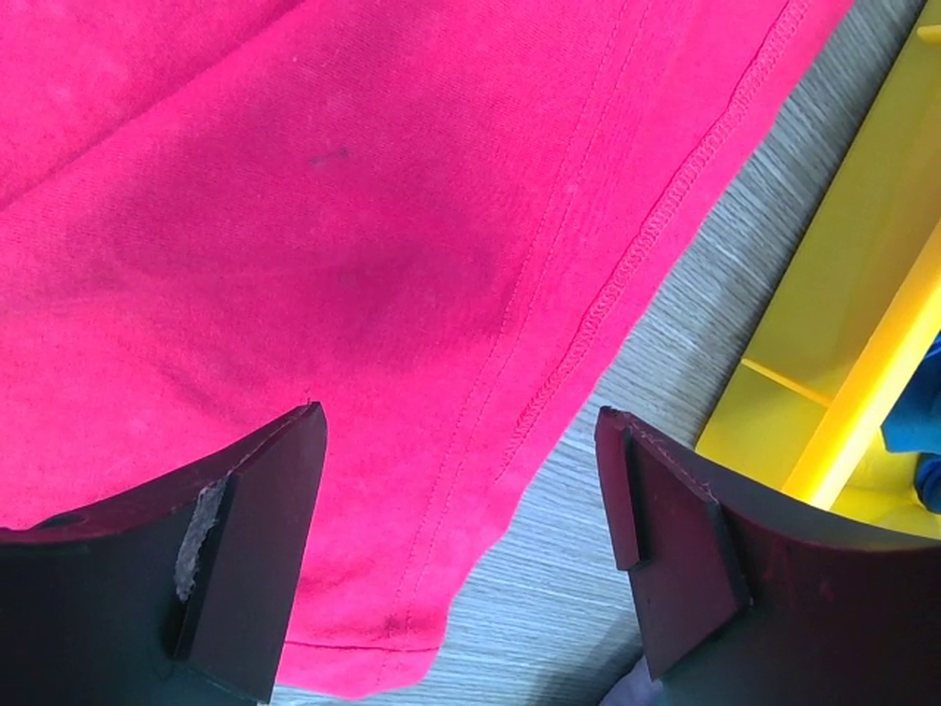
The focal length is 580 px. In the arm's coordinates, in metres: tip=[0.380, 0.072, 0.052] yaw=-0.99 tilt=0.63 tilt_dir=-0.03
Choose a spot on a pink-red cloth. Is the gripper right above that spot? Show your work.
Pink-red cloth: at (406, 214)
Where the gripper would land: (418, 371)
Gap right in the image ≈ -0.003 m
Gap up in the image ≈ 0.049 m
Image right, in the arm's axes = (cos(yaw), sin(yaw)) = (cos(-0.99), sin(-0.99)) = (0.549, -0.836)
Image up, in the arm's axes = (-sin(yaw), cos(yaw)) = (0.836, 0.549)
Move = gap right * image right + gap up * image up = -0.003 * (0.549, -0.836) + 0.049 * (0.836, 0.549) = (0.039, 0.029) m
Goal = tip + move = (0.380, 0.072) + (0.039, 0.029) = (0.419, 0.101) m
Length of the move = sqrt(0.039^2 + 0.029^2) = 0.049 m
Lined up (within 0.02 m)? 0.049 >= 0.02, so no
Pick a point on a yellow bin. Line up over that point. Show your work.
Yellow bin: at (850, 322)
Where the gripper would land: (418, 371)
Gap right in the image ≈ 0.141 m
Gap up in the image ≈ 0.012 m
Image right, in the arm's axes = (cos(yaw), sin(yaw)) = (cos(-0.99), sin(-0.99)) = (0.549, -0.836)
Image up, in the arm's axes = (-sin(yaw), cos(yaw)) = (0.836, 0.549)
Move = gap right * image right + gap up * image up = 0.141 * (0.549, -0.836) + 0.012 * (0.836, 0.549) = (0.087, -0.111) m
Goal = tip + move = (0.380, 0.072) + (0.087, -0.111) = (0.467, -0.039) m
Length of the move = sqrt(0.087^2 + (-0.111)^2) = 0.141 m
Lined up before the move (within 0.02 m)? 0.141 >= 0.02, so no
